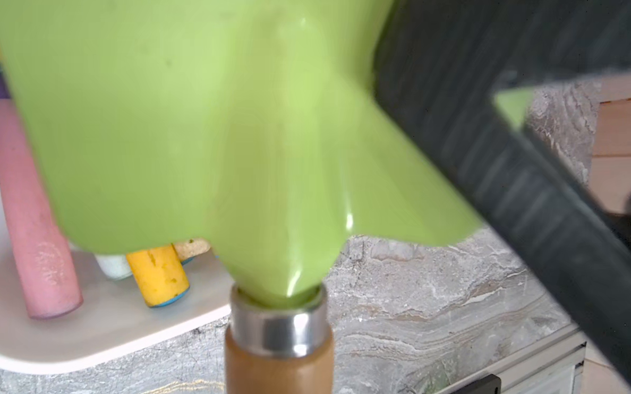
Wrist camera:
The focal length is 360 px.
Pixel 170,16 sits 48 millimeters from the camera.
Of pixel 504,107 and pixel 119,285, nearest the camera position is pixel 504,107.
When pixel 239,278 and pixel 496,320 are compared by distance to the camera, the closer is pixel 239,278.
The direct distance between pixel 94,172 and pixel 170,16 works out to 23 millimeters.
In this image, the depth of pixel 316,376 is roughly 64 millimeters.
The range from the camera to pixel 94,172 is 51 millimeters.
